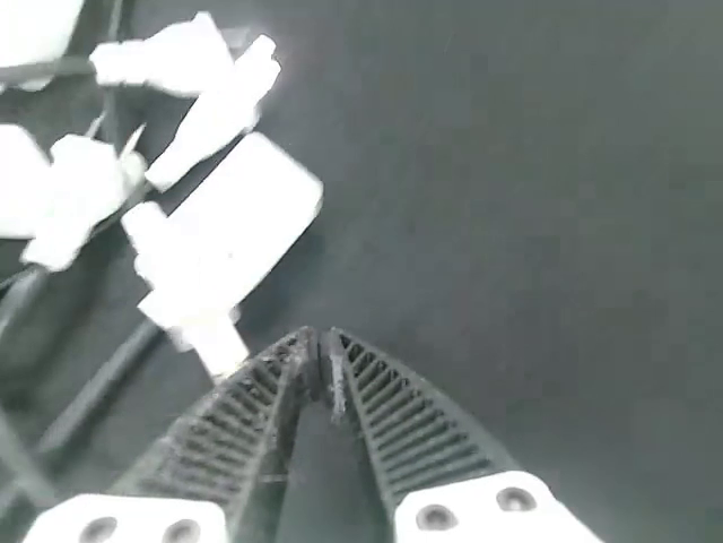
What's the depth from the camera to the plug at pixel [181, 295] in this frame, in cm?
14.0

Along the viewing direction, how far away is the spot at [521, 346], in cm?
17.4

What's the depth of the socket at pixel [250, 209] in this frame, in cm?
14.6

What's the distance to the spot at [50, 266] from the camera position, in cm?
14.3

